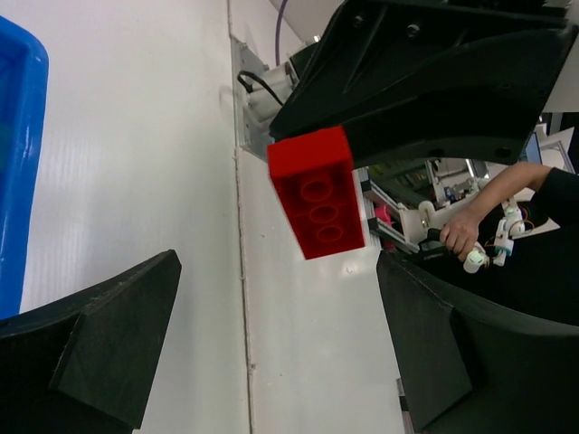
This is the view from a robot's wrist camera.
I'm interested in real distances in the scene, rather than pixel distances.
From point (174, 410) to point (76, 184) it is 0.21 meters.
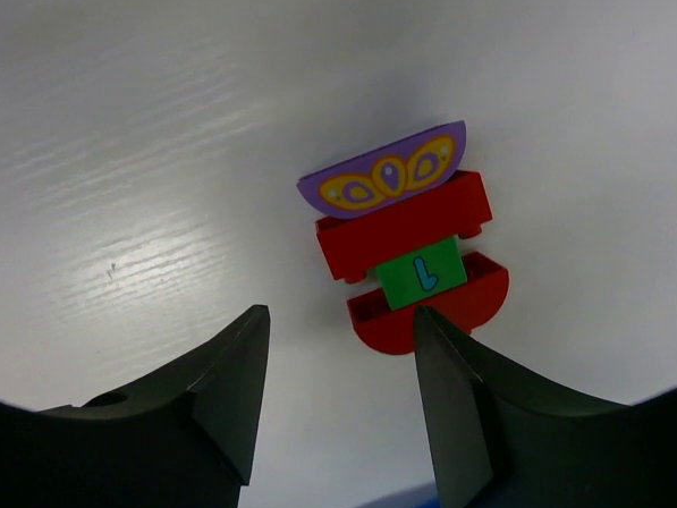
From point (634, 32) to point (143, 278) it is 0.23 meters.
